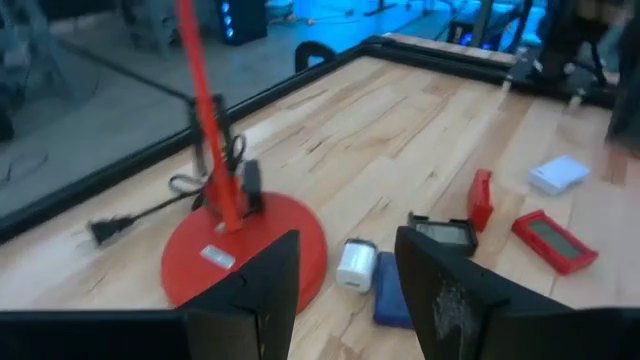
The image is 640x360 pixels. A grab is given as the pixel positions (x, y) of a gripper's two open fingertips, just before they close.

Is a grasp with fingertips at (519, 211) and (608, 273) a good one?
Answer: Yes

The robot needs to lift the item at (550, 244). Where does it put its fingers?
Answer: [[506, 216], [589, 282]]

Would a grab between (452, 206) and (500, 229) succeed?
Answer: Yes

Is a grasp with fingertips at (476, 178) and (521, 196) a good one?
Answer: No

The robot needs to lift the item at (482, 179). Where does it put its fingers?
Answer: [[455, 209], [498, 226]]

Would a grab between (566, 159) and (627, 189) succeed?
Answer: No

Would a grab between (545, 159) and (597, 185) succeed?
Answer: Yes

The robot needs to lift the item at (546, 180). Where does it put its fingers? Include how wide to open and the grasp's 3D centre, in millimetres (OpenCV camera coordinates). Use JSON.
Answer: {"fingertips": [[535, 166], [581, 192]], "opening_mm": 56, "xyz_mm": [280, -5, 381]}

